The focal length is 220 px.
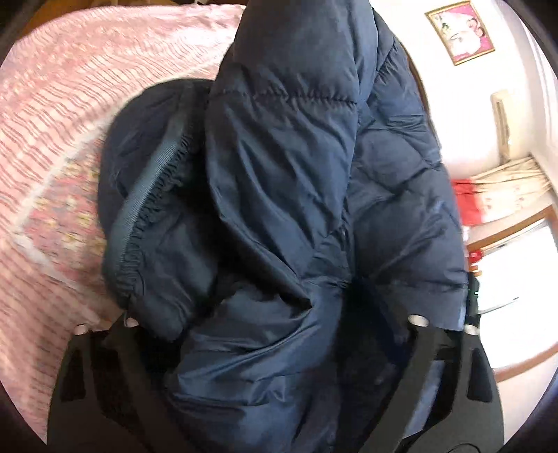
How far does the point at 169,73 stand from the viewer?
18.0cm

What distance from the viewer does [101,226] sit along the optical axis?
0.105m

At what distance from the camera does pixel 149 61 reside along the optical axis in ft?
0.532

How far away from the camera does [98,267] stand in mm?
98

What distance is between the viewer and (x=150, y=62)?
16.3 cm

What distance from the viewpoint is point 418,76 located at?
1.203m

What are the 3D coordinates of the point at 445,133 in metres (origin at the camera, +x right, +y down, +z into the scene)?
(1.781, -0.952, 1.565)

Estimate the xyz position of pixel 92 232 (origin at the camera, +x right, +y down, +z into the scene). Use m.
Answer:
(-0.118, 0.006, 0.100)

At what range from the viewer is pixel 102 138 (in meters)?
0.116

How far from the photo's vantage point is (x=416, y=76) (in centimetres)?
121.4

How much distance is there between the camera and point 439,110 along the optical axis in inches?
55.22

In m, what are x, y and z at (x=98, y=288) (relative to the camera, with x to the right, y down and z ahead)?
(-0.110, 0.040, 0.094)
